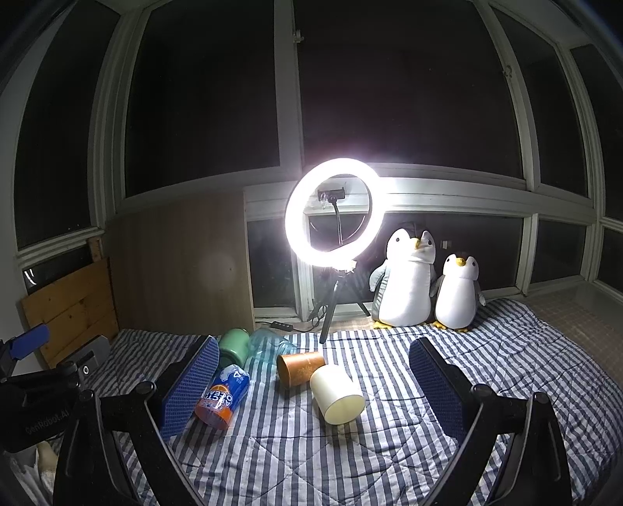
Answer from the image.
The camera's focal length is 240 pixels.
The striped bed near column 351, row 467 has a depth from the camera of 27.3 centimetres.
In this image, the depth of the point at column 482, row 281 is roughly 77.7 centimetres.
distance from the point at column 372, row 251 to the striped bed near column 351, row 467 is roughly 60.3 centimetres
The camera depth at the point at column 407, row 301 is 64.4 centimetres.
From the viewpoint of this photo, the point at column 472, row 268 is 55.8 centimetres away.
Depth-wise, the point at column 372, row 251 exceeds the point at column 271, row 336 by 19.0 centimetres.
The segment joining the point at column 173, row 291 and the point at column 358, row 277 has a length of 59.1 centimetres.
The camera sees the point at column 358, row 277 at a depth of 77.1 centimetres.
